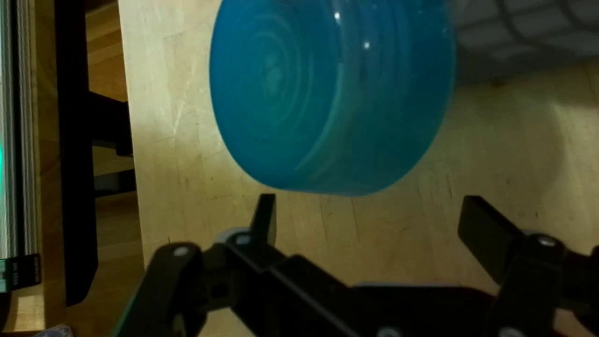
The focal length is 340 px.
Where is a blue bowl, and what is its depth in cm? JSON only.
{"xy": [331, 68], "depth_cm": 11.2}
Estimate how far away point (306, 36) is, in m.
0.12
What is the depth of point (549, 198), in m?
0.21
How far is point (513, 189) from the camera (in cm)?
21.4
